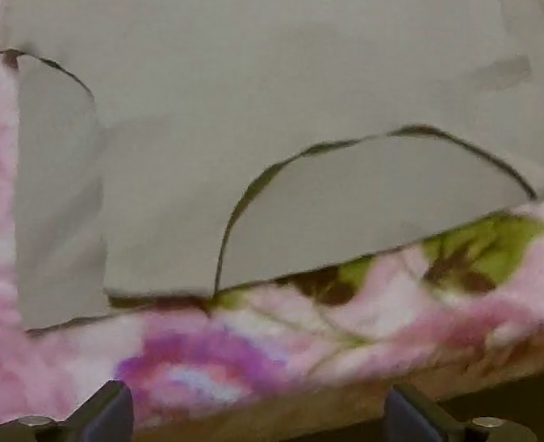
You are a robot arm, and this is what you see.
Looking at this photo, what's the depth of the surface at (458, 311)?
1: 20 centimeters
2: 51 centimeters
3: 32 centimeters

3

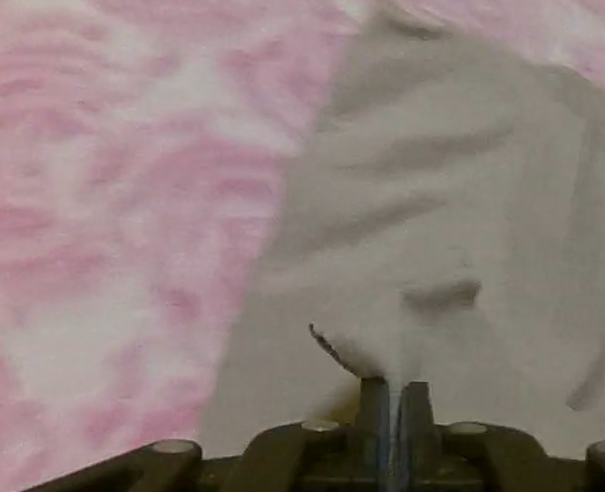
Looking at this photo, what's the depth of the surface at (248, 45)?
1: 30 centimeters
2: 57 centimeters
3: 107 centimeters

1

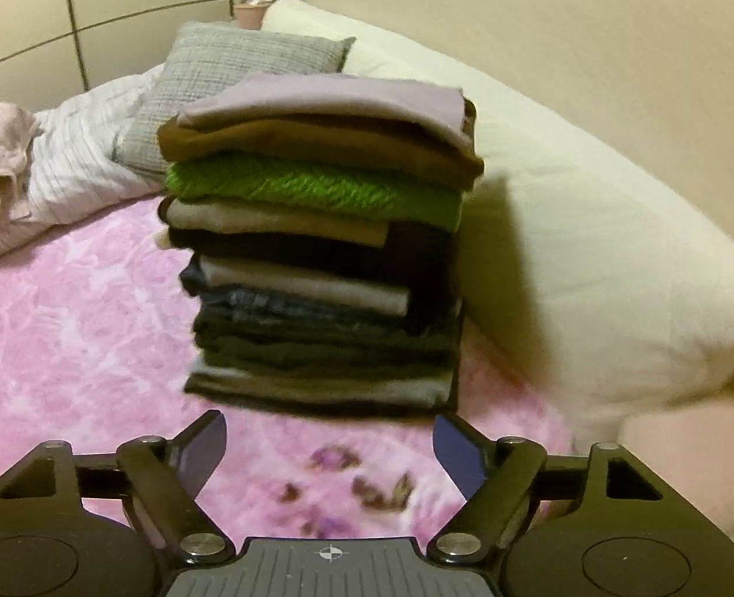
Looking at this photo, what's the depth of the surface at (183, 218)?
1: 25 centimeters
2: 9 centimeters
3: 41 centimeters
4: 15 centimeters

3

